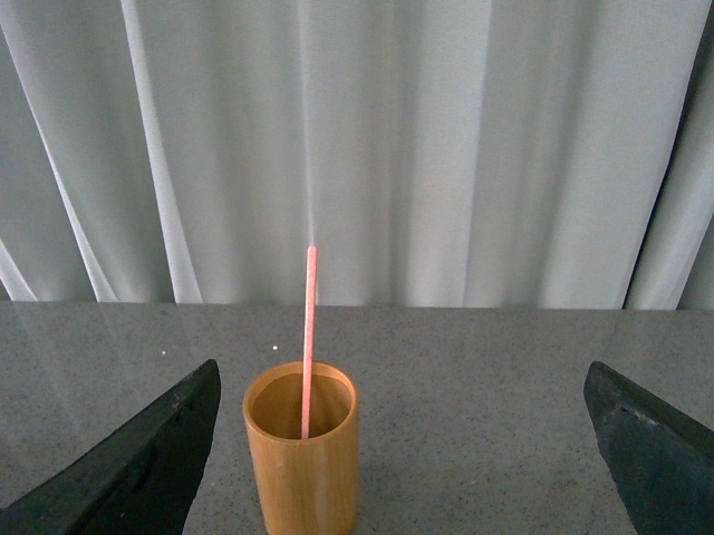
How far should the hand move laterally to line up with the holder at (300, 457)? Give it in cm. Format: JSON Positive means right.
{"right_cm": -4.5}

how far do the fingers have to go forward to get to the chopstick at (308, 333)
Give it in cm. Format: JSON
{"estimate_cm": 19.3}

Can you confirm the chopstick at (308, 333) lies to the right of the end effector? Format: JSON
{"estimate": false}

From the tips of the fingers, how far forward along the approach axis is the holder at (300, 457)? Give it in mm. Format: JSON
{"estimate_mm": 112}

